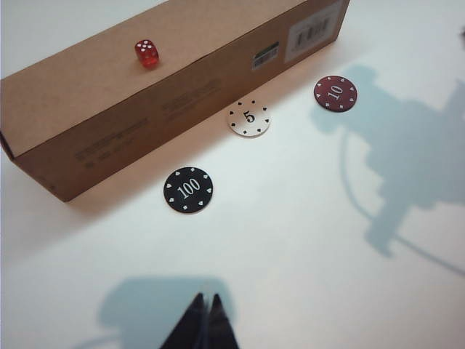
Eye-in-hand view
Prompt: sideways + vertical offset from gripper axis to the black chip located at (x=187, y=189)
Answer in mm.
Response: 32 millimeters to the left / 55 millimeters down

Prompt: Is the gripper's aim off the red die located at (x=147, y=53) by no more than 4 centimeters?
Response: no

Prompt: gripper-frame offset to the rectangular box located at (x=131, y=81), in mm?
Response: 63 millimeters to the left / 28 millimeters up / 157 millimeters forward

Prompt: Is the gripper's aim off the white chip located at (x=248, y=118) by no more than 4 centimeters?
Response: yes

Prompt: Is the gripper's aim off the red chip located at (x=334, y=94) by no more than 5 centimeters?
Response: no

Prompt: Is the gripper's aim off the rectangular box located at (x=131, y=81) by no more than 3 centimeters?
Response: no

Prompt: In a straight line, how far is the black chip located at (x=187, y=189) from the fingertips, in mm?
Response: 168 millimeters

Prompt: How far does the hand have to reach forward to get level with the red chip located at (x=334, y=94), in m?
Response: 0.234 meters

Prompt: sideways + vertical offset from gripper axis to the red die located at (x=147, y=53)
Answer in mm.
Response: 52 millimeters to the left / 44 millimeters up

